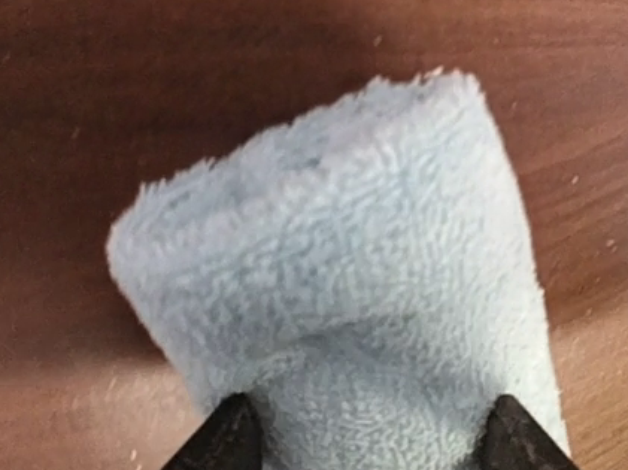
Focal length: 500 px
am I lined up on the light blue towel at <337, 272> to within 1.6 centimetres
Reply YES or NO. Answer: NO.
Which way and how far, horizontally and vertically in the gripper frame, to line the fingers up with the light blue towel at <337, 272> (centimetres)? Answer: 0.6 centimetres left, then 3.4 centimetres up.
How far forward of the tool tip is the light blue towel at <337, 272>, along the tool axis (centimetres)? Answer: Approx. 0.7 centimetres.
